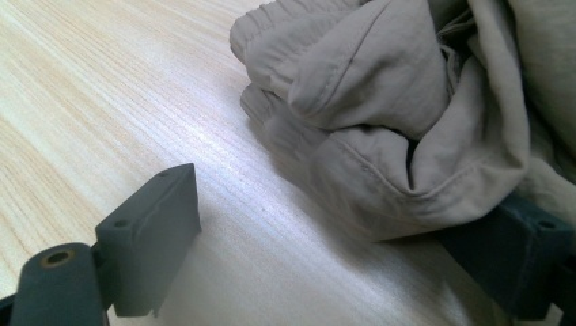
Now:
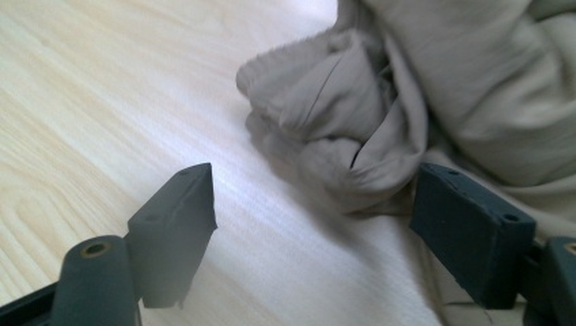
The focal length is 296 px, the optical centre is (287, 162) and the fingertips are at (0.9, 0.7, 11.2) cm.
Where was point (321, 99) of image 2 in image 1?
[356, 65]
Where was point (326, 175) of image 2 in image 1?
[360, 189]
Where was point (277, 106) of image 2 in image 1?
[286, 75]
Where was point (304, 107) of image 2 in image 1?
[329, 77]
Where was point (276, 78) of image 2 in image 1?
[286, 35]
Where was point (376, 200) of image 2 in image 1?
[432, 229]
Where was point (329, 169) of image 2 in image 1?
[365, 179]
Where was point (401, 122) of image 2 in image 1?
[481, 111]
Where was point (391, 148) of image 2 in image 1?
[466, 152]
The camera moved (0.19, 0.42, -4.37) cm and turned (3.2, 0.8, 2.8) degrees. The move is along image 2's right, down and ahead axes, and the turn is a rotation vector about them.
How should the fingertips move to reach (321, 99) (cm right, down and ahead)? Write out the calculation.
Same point in image 1: (356, 65)
Lens distortion: small
With the camera's turn undone = (356, 65) rotated by (-3.2, -0.8, -2.8) degrees = (346, 80)
Disparity in x = 346 − 321 = 25 px
Pixels from centre = 346 − 287 = 59 px
Depth = (focal length × move right − pixels from centre × move ahead) ÷ disparity = (296 × 0.19 − 59 × (-4.37)) ÷ 25 = (56.24 − (-257.83)) ÷ 25 = 314.07 ÷ 25 = 12.6 cm
Right of the camera = (x − centre x) × depth ÷ focal length = (321 − 287) × 12.6 ÷ 296 = 1.4 cm
Down from the camera = (y − centre y) × depth ÷ focal length = (99 − 162) × 12.6 ÷ 296 = -2.7 cm
Offset = (right, down, depth) − fingertips = (1.4, -2.7, 12.6) − (0.9, 0.7, 11.2) = (0.5, -3.4, 1.4) cm
If I closed now, would that point be between the fingertips? no
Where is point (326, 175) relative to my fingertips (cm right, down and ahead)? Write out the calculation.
Same point in image 1: (360, 189)
Lens distortion: small
With the camera's turn undone = (360, 189) rotated by (-3.2, -0.8, -2.8) degrees = (358, 202)
Disparity in x = 358 − 326 = 32 px
Pixels from centre = 358 − 287 = 71 px
Depth = (focal length × move right − pixels from centre × move ahead) ÷ disparity = (296 × 0.19 − 71 × (-4.37)) ÷ 32 = (56.24 − (-310.27)) ÷ 32 = 366.51 ÷ 32 = 11.5 cm
Right of the camera = (x − centre x) × depth ÷ focal length = (326 − 287) × 11.5 ÷ 296 = 1.5 cm
Down from the camera = (y − centre y) × depth ÷ focal length = (175 − 162) × 11.5 ÷ 296 = 0.5 cm
Offset = (right, down, depth) − fingertips = (1.5, 0.5, 11.5) − (0.9, 0.7, 11.2) = (0.6, -0.2, 0.3) cm
If I closed now, would that point be between the fingertips? yes
